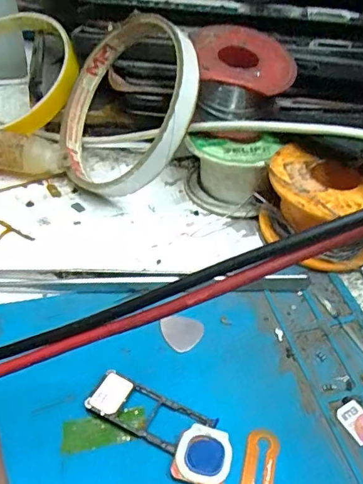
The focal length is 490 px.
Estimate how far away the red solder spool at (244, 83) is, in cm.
22.1
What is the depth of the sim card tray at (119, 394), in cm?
14.8
